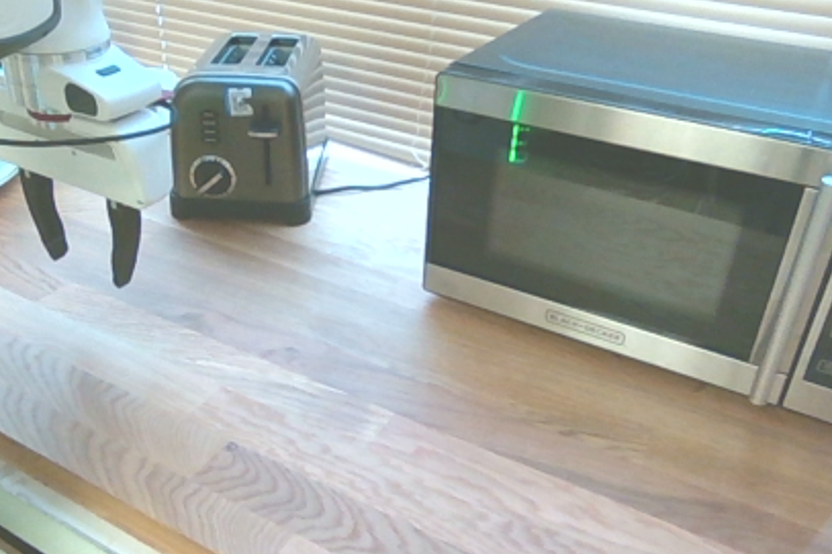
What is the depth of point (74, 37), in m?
0.622
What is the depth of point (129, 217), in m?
0.703
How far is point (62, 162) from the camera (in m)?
0.691
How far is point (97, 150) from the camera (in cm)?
66.4
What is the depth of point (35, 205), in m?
0.752
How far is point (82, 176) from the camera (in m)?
0.685
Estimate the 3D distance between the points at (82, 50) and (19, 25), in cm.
7.9
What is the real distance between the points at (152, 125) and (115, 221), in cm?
10.1
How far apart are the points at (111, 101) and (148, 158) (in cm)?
5.5
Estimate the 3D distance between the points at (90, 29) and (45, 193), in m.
0.182
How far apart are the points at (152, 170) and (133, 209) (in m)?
0.064
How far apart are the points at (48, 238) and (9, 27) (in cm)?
26.2
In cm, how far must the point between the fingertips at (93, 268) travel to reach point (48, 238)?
5.1
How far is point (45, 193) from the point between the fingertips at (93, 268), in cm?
8.2
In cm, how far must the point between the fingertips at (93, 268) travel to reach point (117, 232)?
8.2
